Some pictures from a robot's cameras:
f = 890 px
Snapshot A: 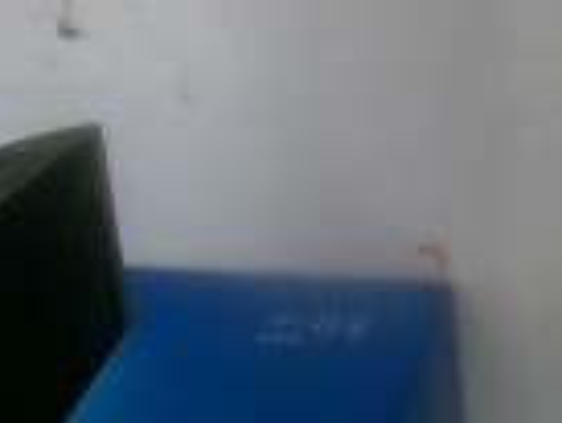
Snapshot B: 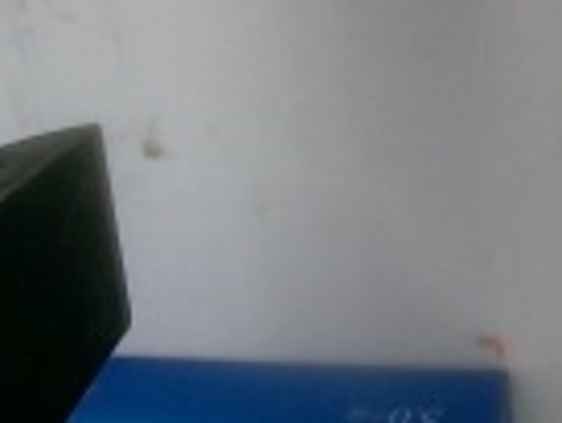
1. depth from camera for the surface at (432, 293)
308 millimeters.
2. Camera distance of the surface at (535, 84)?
263 millimeters.
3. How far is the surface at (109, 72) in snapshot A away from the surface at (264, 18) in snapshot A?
58 millimeters.
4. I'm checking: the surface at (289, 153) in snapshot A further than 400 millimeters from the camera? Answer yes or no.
No.
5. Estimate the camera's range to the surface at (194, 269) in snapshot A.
320 millimeters.
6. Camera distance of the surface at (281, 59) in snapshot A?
273 millimeters.
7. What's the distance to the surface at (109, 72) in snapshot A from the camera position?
297 millimeters.
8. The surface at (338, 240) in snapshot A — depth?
295 millimeters.
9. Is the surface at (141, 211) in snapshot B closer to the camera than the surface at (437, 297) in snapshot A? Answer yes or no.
No.
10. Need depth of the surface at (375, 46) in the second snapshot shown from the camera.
277 millimeters.
